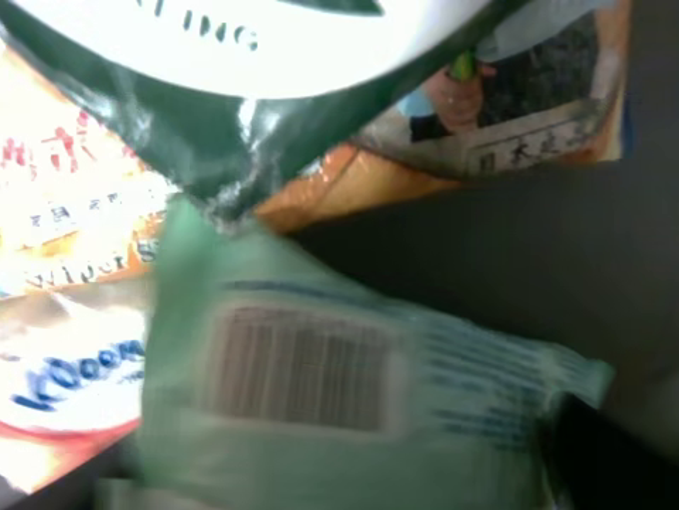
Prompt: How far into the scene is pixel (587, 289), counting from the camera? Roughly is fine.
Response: I'd say 4 inches.

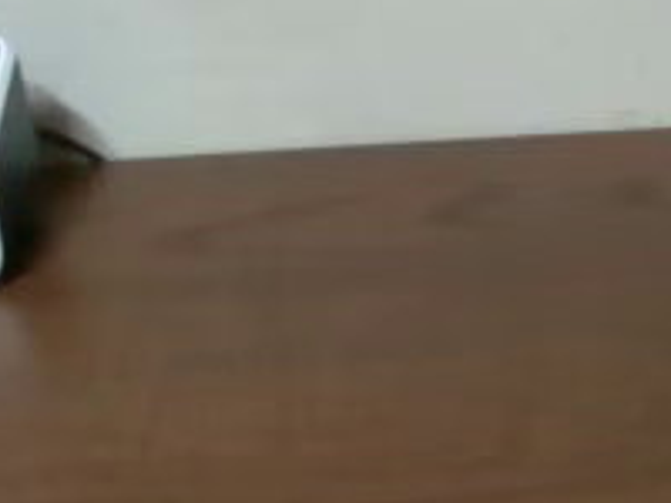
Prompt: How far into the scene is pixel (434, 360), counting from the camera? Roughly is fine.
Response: I'd say 17 inches.

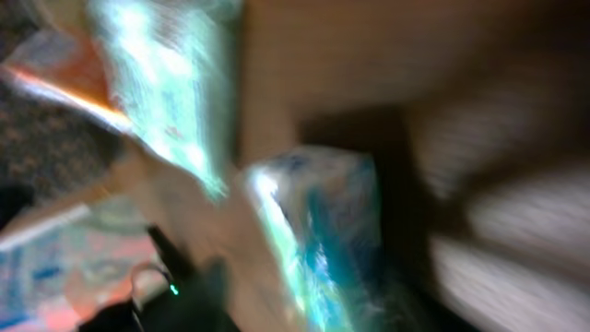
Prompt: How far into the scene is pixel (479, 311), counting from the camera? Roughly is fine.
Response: I'd say 4 inches.

